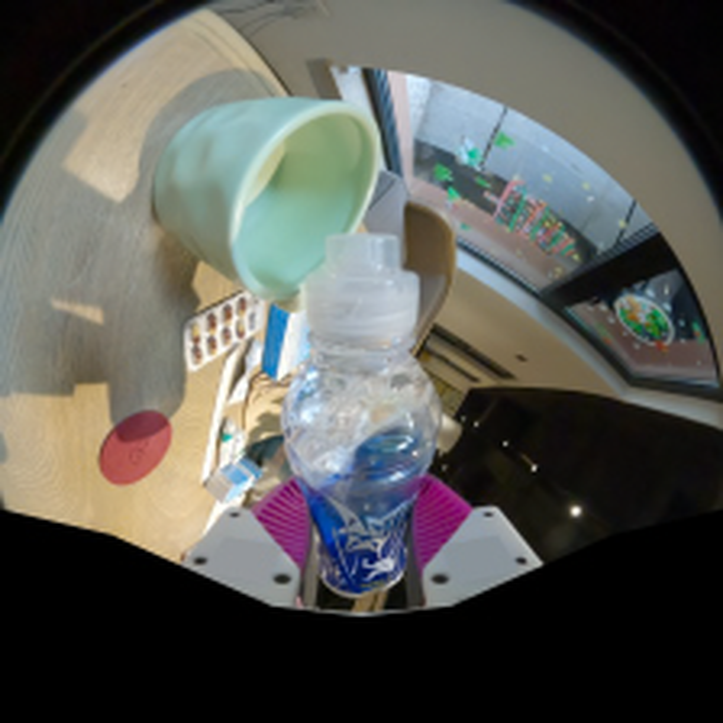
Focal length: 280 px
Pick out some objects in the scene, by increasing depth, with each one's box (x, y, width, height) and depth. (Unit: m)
- light green cup: [152, 97, 229, 203], 0.157 m
- white pill blister pack: [184, 290, 81, 81], 0.222 m
- blue box: [261, 303, 49, 78], 0.295 m
- blue box: [203, 458, 58, 46], 0.368 m
- beige chair: [365, 171, 93, 181], 1.131 m

